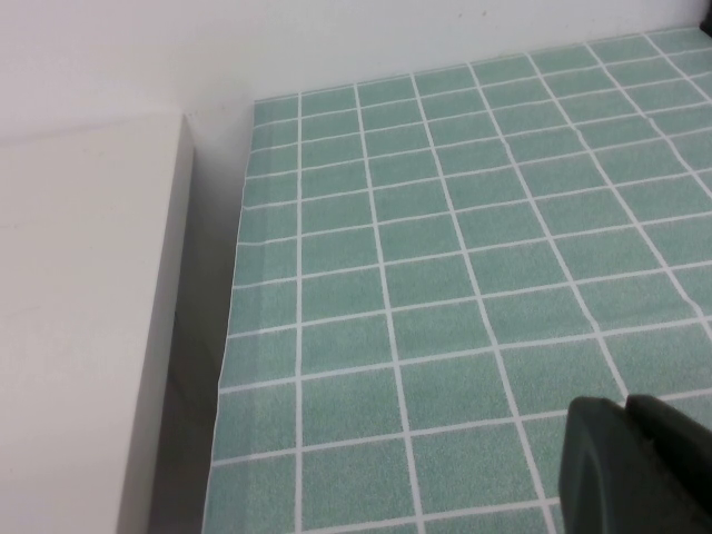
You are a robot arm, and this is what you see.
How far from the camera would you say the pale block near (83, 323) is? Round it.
The pale block near (83, 323) sits about 39 centimetres away.
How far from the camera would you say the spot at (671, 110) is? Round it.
The spot at (671, 110) sits about 48 centimetres away.
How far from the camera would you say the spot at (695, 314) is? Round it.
The spot at (695, 314) sits about 33 centimetres away.
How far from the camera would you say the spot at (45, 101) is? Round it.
The spot at (45, 101) sits about 57 centimetres away.
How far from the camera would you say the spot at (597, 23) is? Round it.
The spot at (597, 23) sits about 57 centimetres away.
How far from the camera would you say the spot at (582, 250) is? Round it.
The spot at (582, 250) sits about 38 centimetres away.
